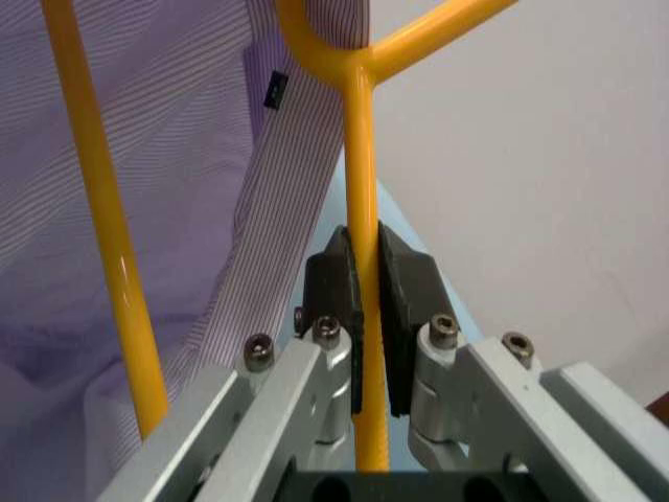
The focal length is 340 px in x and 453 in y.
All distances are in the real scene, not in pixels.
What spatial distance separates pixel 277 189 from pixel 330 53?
0.160 feet

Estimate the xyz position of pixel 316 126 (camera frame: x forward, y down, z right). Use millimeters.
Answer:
(145, -41, -6)

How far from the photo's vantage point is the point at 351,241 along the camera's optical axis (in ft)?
0.41

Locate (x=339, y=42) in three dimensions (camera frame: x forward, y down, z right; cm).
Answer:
(12.7, -6.0, 0.3)

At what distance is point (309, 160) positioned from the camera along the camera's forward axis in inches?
5.84

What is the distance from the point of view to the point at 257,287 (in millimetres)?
157

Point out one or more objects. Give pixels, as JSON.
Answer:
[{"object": "small dark tag", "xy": [274, 89]}]

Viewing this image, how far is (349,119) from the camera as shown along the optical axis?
0.416 ft

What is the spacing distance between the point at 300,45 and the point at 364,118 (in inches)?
1.33

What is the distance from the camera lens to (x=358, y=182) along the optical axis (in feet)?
0.41

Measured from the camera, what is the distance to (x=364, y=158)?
126mm

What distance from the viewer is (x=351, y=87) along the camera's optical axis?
0.13 metres

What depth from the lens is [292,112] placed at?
0.15 metres
